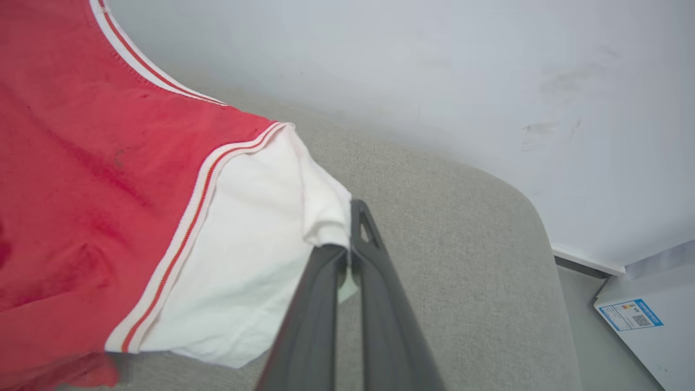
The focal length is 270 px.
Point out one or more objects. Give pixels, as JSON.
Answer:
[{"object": "blue label", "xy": [640, 320]}]

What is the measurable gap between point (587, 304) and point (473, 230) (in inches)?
28.22

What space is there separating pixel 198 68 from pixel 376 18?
1.217 ft

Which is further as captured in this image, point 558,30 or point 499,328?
point 558,30

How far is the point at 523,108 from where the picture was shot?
436 millimetres

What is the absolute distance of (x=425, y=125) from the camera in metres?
0.508

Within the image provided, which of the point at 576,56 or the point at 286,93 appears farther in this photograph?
the point at 286,93

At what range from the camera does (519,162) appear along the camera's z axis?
20.33 inches

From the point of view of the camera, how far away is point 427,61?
16.51 inches

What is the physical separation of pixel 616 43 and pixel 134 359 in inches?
24.66

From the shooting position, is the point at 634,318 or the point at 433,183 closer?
the point at 433,183

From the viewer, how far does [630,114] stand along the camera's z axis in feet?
1.292

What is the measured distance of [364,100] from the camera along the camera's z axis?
0.500 m

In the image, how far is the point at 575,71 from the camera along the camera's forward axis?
373mm

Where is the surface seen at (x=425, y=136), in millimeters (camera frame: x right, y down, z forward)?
(156, -112, 527)

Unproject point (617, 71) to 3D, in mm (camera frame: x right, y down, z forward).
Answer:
(389, -172, 357)

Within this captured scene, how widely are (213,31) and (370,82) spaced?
0.975 feet

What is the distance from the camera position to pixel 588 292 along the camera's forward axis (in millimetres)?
737
